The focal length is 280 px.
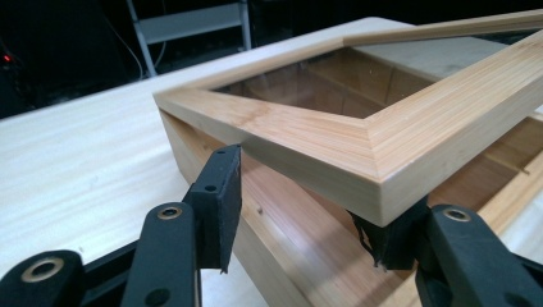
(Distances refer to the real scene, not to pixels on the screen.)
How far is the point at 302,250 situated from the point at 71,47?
6.718 feet

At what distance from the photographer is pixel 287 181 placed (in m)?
0.27

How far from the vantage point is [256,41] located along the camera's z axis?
2366 millimetres

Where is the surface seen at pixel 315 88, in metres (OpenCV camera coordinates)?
(0.051, -0.073, 0.314)

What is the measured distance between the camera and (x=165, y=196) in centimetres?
26.3

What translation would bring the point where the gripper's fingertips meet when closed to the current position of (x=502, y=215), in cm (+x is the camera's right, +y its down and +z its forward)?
(11.2, 2.6, 3.2)

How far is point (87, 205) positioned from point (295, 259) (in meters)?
0.23

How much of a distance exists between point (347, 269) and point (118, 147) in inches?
11.16

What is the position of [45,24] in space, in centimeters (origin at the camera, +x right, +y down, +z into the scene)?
(-128.7, -73.5, 157.5)

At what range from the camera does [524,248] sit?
20.6cm

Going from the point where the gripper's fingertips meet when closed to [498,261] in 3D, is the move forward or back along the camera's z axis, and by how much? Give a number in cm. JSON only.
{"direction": "back", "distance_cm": 5.9}

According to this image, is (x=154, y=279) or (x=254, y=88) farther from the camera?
(x=254, y=88)

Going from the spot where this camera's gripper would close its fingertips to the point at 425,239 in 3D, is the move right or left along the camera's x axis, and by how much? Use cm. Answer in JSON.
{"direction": "right", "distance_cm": 2.9}

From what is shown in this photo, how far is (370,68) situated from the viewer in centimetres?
29.2

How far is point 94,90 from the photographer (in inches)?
72.73

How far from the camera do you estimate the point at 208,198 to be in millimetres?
74

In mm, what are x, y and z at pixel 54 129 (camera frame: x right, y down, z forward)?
(-285, -31, 362)

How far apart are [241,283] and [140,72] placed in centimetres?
210.7

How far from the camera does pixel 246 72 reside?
0.28 meters

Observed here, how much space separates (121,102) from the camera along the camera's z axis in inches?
16.36

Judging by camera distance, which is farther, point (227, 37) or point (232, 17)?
point (227, 37)

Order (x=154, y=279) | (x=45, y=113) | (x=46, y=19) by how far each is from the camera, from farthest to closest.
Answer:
1. (x=46, y=19)
2. (x=45, y=113)
3. (x=154, y=279)

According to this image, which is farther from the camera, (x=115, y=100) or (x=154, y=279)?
(x=115, y=100)

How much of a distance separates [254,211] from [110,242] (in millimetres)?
153

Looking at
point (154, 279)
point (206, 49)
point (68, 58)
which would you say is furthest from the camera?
point (206, 49)

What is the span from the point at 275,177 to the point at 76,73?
6.715 ft

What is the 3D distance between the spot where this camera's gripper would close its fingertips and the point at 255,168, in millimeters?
177
